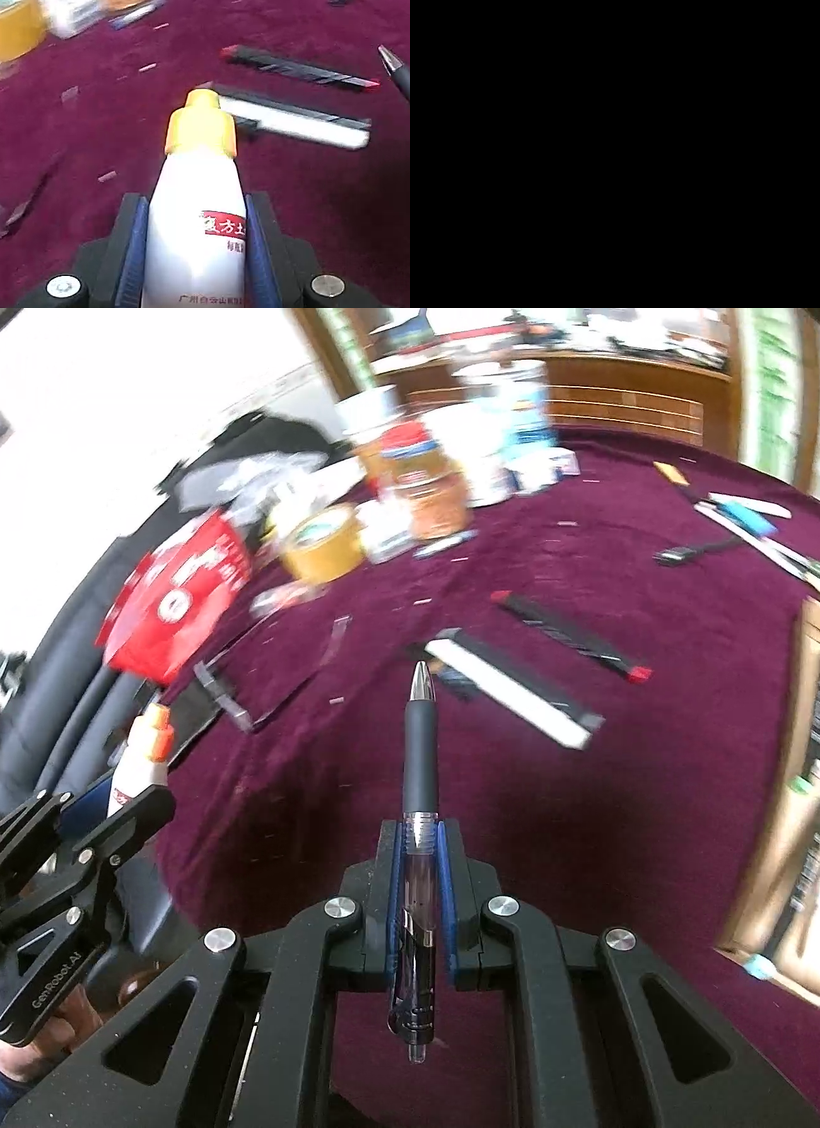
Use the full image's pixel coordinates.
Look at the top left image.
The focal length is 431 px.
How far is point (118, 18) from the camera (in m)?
0.457
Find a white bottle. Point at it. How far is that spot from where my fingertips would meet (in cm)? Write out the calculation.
Where the fingertips would meet: at (192, 204), depth ≈ 13.1 cm
White bottle: at (191, 250), depth ≈ 10.0 cm
Forward = object depth - fingertip depth = 10.0 - 13.1 = -3.1 cm
Right of the fingertips ≈ 0.0 cm
Down from the fingertips ≈ 0.3 cm
Distance = √(forward² + right² + down²) = √((-3.1)² + 0.0² + 0.3²) = 3.1 cm
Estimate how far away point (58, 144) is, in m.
0.333
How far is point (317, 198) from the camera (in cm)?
30.1
